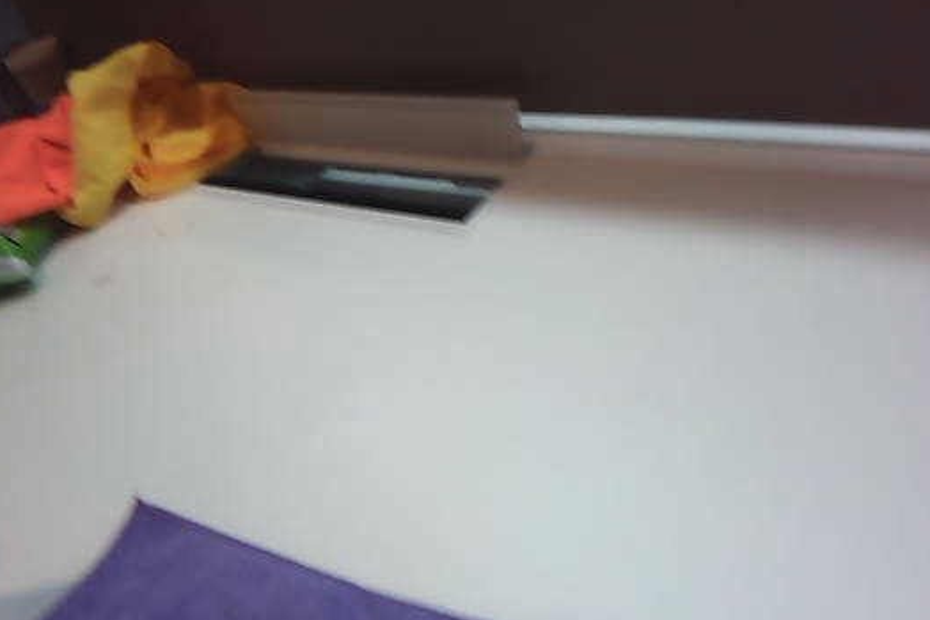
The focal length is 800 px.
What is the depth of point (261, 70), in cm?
85.0
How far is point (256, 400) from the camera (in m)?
0.563
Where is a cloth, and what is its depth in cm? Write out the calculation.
Pixel: (153, 130)
Opposite edges: (75, 150), (225, 86)
Apparent size = sqrt((225 - 75)^2 + (150 - 86)^2) = 163 px
Actual size: about 17.9 cm
Distance from the camera = focal length * actual size / apparent size = 800 * 17.9 / 163 = 87.9 cm
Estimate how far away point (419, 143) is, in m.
0.742
